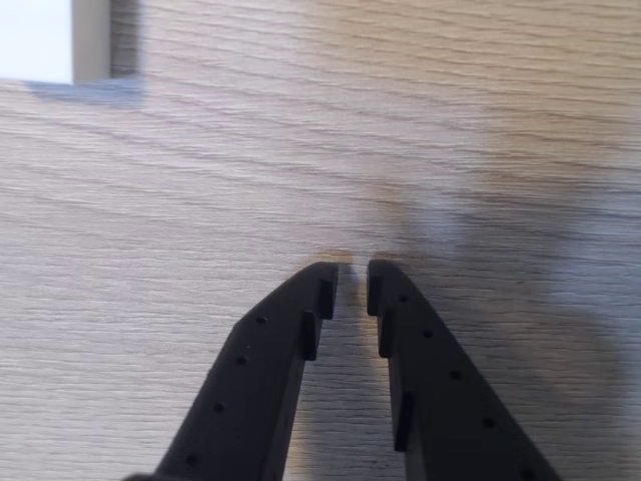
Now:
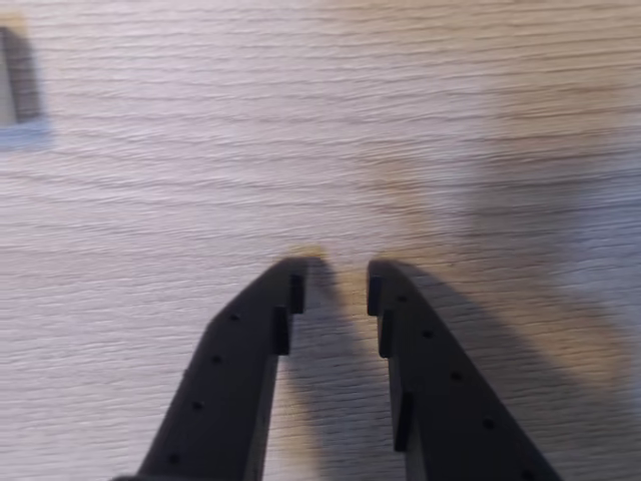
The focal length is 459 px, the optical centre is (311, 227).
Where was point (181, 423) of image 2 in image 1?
on the gripper
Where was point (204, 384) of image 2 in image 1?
on the gripper
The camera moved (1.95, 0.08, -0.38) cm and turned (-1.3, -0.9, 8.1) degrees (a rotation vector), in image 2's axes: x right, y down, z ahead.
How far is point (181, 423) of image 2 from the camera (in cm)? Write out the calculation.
In image 1: it moves with the camera, so can't triangulate
Depth by eye ≈ 7.2 cm
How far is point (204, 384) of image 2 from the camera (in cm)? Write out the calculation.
In image 1: it moves with the camera, so can't triangulate
Depth by eye ≈ 8.0 cm
